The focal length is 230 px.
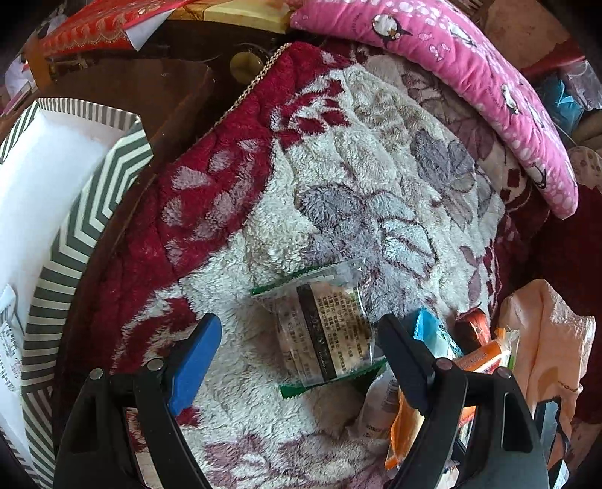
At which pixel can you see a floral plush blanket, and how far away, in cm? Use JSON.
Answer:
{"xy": [376, 181], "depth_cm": 18.4}

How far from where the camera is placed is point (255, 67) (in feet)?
1.057

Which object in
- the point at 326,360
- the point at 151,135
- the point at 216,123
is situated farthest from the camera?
the point at 216,123

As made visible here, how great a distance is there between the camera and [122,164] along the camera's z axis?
0.097 meters

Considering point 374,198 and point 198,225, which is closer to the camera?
point 198,225

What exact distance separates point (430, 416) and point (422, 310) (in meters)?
0.109

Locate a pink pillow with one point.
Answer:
(470, 68)

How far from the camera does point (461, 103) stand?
0.674ft

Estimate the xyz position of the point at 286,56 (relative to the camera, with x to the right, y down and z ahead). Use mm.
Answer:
(-15, -216, 186)

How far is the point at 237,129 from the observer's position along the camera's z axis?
0.174 m

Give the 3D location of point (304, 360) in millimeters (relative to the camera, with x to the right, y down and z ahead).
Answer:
(2, 55, 109)

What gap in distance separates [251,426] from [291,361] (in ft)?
0.187

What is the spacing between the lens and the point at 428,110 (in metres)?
0.229

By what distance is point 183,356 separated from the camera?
75mm

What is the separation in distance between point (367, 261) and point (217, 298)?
96 millimetres

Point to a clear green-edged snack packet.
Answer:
(324, 331)

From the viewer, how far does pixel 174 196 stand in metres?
0.139

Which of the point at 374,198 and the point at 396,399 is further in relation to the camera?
the point at 374,198

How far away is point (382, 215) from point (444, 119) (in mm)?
204

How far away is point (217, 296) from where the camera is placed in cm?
12.9
